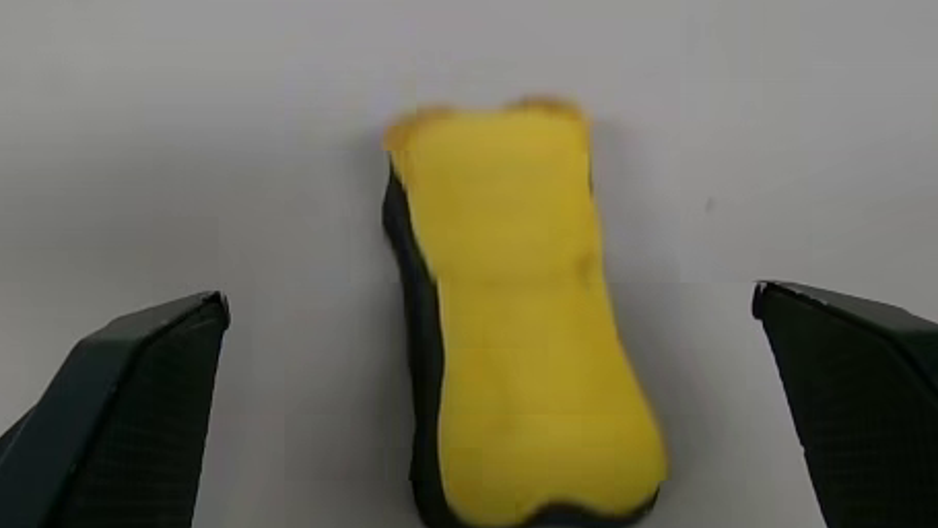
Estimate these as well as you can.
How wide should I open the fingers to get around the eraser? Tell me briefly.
Just about 1.5 in.

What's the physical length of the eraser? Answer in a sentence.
That's around 3.0 in.

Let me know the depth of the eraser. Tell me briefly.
Roughly 5.4 in from the viewpoint.

